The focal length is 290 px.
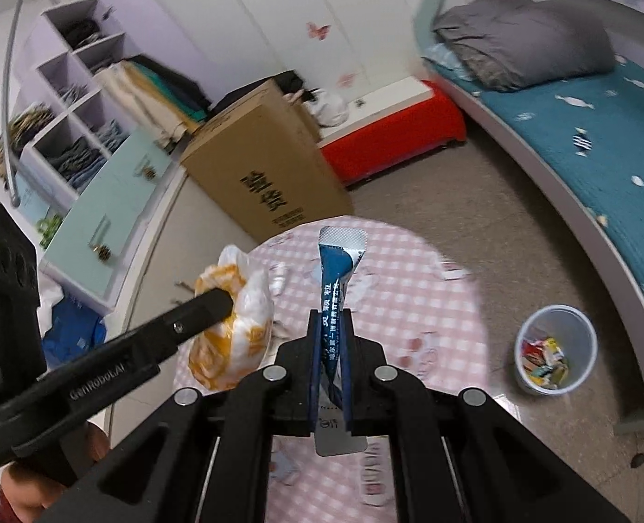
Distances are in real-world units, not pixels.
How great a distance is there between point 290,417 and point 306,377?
16 mm

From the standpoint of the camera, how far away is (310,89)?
1.452 metres

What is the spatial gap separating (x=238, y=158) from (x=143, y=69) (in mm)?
729

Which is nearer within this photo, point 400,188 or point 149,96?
point 149,96

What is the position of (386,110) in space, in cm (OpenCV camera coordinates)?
(32.7, -76.5, 128.4)

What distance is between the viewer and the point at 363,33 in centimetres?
118.9

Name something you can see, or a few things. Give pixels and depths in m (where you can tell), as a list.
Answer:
- clear bin (556, 350)
- table (421, 294): 0.359 m
- blue sachet (338, 267): 0.127 m

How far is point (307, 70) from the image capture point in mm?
1363

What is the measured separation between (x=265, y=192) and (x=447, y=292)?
0.982 meters

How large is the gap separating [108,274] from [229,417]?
0.931m

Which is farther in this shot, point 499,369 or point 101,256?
point 499,369

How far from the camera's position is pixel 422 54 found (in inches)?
49.60

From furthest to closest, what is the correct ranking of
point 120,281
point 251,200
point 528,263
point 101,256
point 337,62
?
point 337,62, point 251,200, point 528,263, point 120,281, point 101,256

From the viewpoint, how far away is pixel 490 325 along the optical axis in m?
0.886

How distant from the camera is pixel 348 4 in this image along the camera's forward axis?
1050 millimetres

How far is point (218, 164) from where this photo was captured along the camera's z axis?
1032 mm

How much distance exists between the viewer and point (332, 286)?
12.5cm

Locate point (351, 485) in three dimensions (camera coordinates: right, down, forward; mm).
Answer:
(32, 268, 262)
